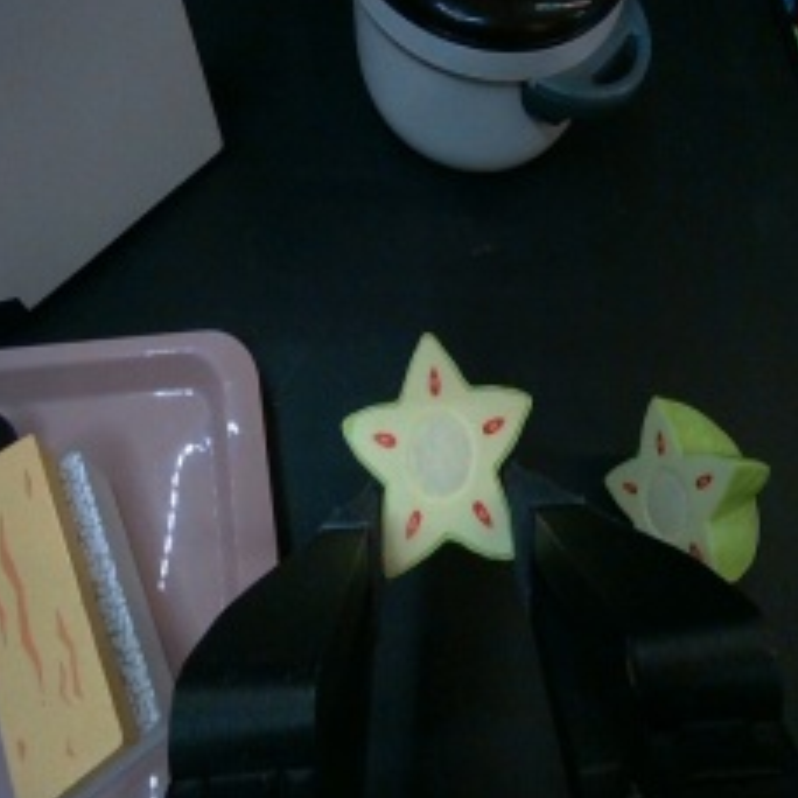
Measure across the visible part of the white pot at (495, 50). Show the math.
Real span ≈ 11.6 cm
Edges: (362, 66), (645, 66)
Span in pixels = 645 - 362 = 283 px
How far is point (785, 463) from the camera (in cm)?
21.6
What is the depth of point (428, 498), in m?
0.130
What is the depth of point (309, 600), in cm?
8.9
